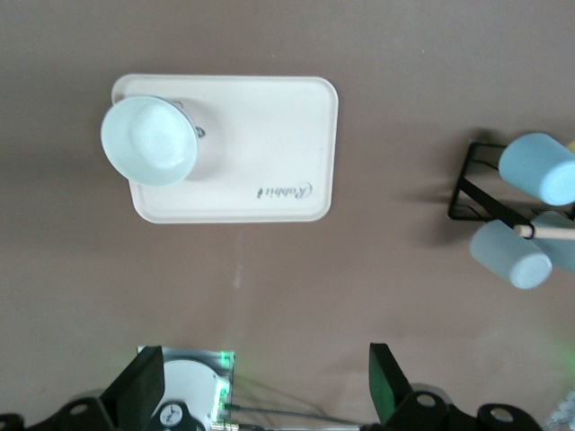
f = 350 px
To reach the light blue cup located at (535, 163), the hand has to go right.
To reach the white bowl located at (148, 135), the hand has to go left.
Along the gripper's pointing direction, the light blue cup located at (535, 163) lies ahead of the fingertips by 0.26 metres.
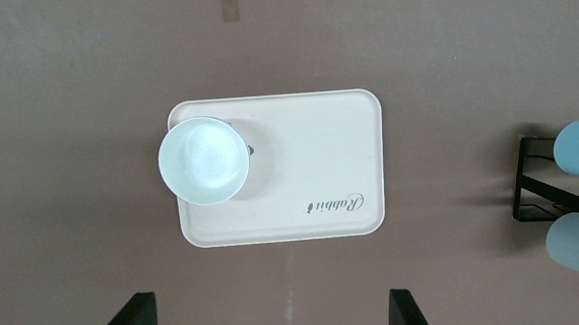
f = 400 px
To reach the white bowl located at (202, 152), the hand has to go left.
Along the gripper's pointing direction, the white bowl located at (202, 152) lies ahead of the fingertips by 0.40 metres.
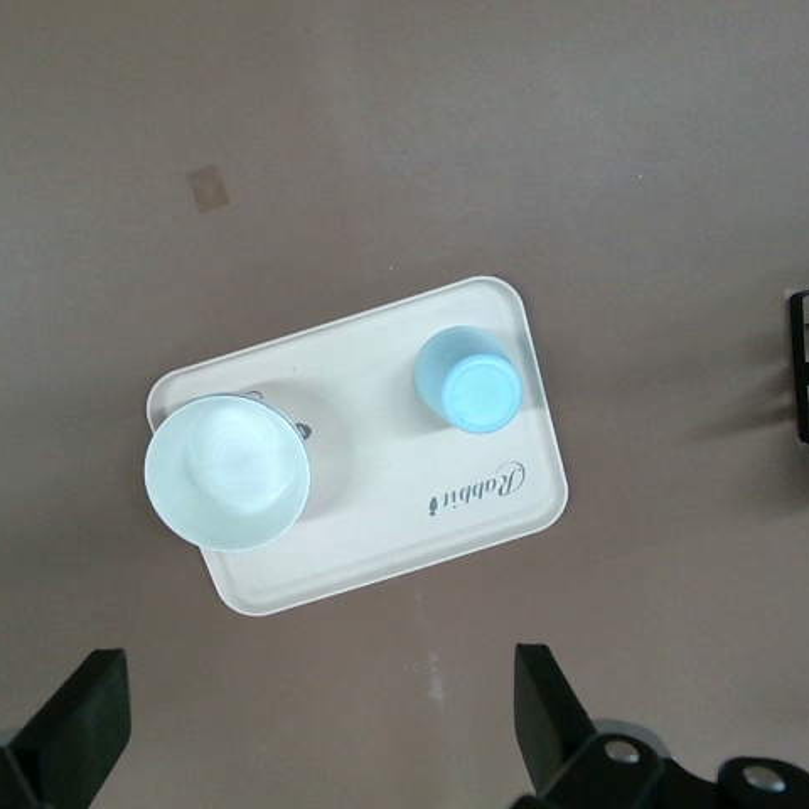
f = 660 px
To reach the light blue cup located at (467, 380), the hand has to go right.
Along the gripper's pointing direction, the light blue cup located at (467, 380) lies ahead of the fingertips by 0.28 metres.
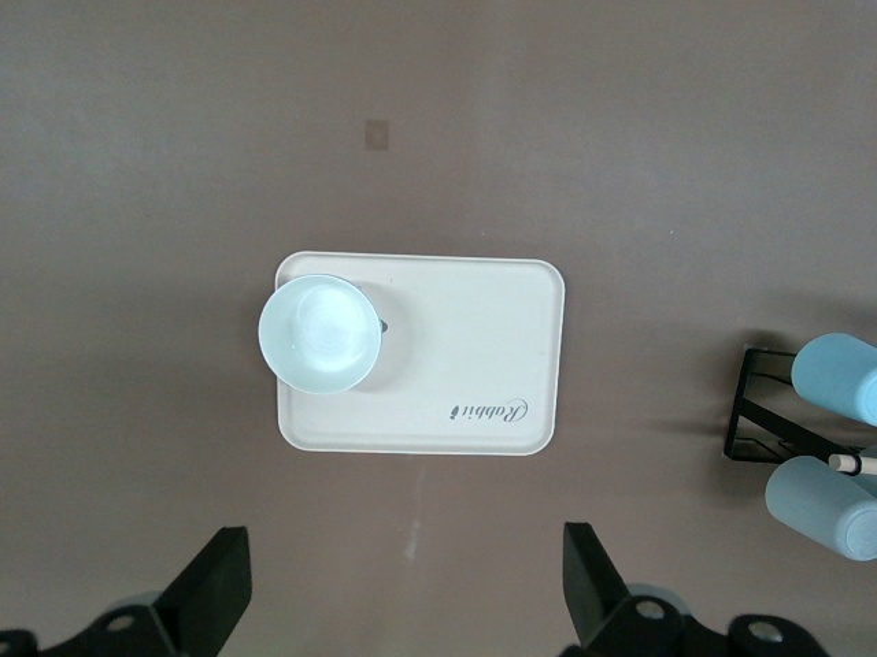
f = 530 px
To reach the white bowl located at (318, 322), the hand has to go left.
Along the gripper's pointing direction, the white bowl located at (318, 322) lies ahead of the fingertips by 0.40 metres.
